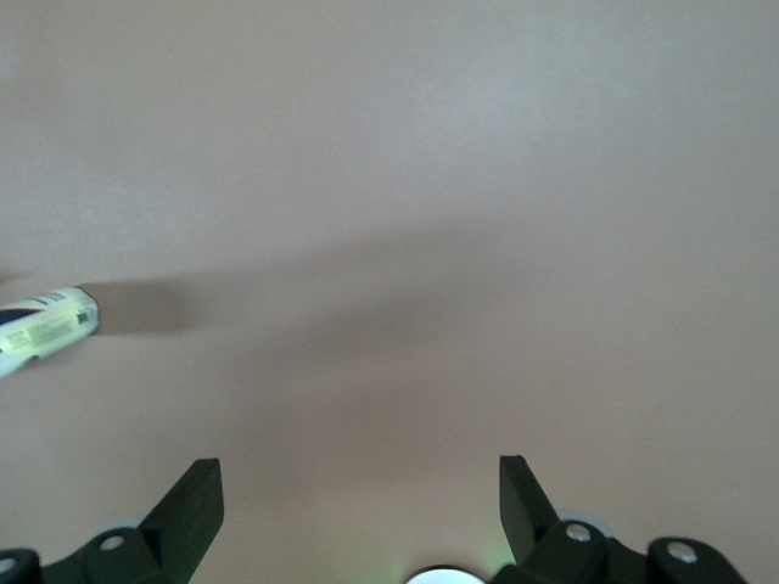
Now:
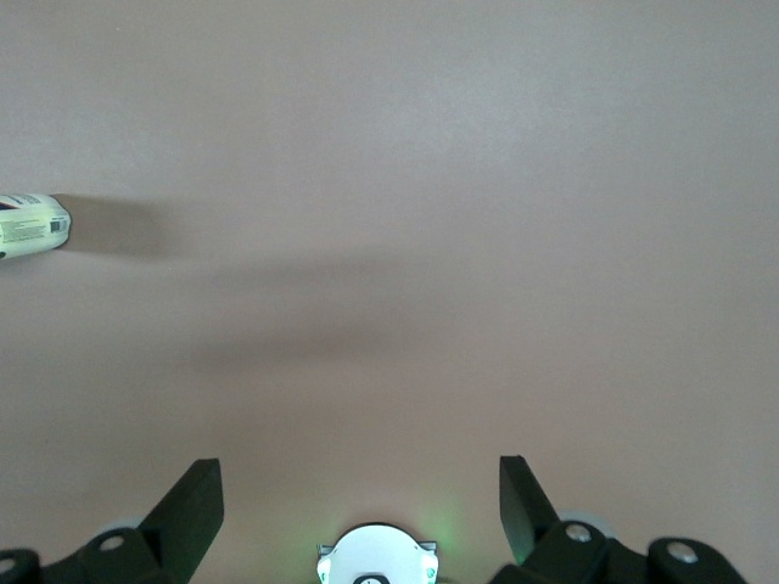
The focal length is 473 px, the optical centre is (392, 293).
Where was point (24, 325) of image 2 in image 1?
[75, 409]
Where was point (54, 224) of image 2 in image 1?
[81, 316]
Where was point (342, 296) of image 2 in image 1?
[367, 343]
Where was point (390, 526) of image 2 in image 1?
[453, 568]
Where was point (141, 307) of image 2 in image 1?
[176, 379]
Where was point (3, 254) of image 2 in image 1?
[36, 357]
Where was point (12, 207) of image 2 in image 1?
[38, 310]
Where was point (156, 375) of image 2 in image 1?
[201, 442]
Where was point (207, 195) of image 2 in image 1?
[218, 263]
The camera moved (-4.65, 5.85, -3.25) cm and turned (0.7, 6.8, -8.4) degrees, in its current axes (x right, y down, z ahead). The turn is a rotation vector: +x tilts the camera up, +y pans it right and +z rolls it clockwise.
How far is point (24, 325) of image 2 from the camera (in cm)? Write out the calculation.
In image 1: (75, 409)
Lens distortion: small
Without the rotation = (75, 409) rotated by (-0.7, -6.8, 8.4) degrees = (-31, 370)
Shift in x = -31 − 24 = -55 px
Pixels from centre = -31 − 392 = -423 px
Depth = (focal length × move right − pixels from centre × move ahead) ÷ shift = (473 × (-4.65) − (-423) × (-3.25)) ÷ (-55) = (-2199.45 − 1374.75) ÷ (-55) = -3574.2 ÷ (-55) = 65.0 cm
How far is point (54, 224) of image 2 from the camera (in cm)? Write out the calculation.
In image 1: (81, 316)
Lens distortion: small
Without the rotation = (81, 316) rotated by (-0.7, -6.8, 8.4) degrees = (-7, 270)
Shift in x = -7 − 54 = -61 px
Pixels from centre = -7 − 392 = -399 px
Depth = (focal length × move right − pixels from centre × move ahead) ÷ shift = (473 × (-4.65) − (-399) × (-3.25)) ÷ (-61) = (-2199.45 − 1296.75) ÷ (-61) = -3496.2 ÷ (-61) = 57.3 cm
